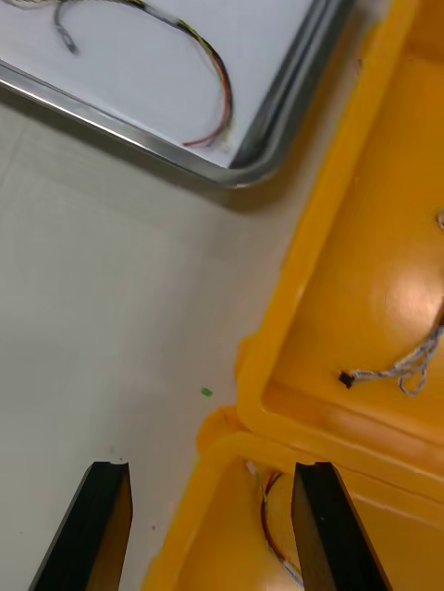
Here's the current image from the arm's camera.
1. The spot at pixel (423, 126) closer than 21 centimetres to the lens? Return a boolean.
False
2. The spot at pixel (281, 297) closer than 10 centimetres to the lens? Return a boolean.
False
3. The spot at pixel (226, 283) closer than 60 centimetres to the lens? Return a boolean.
True
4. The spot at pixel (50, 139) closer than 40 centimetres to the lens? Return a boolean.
True
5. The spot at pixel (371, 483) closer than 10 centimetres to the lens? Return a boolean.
False
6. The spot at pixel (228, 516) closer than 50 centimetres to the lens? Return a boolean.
True
